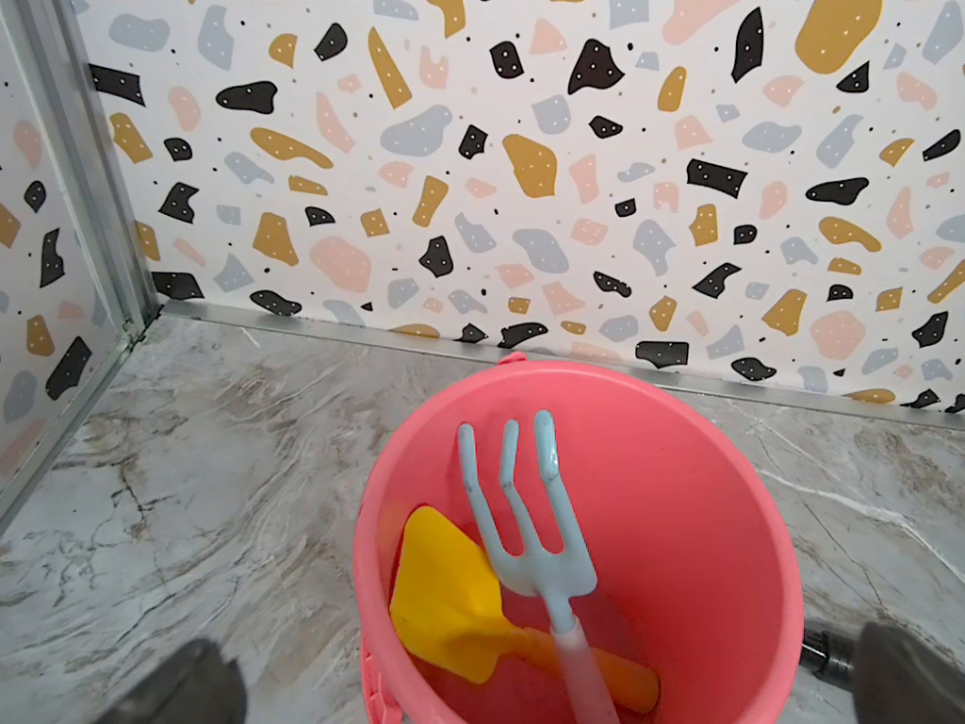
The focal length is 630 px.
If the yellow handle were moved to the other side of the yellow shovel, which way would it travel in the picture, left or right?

Left.

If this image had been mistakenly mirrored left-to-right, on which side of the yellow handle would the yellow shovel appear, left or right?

Right.

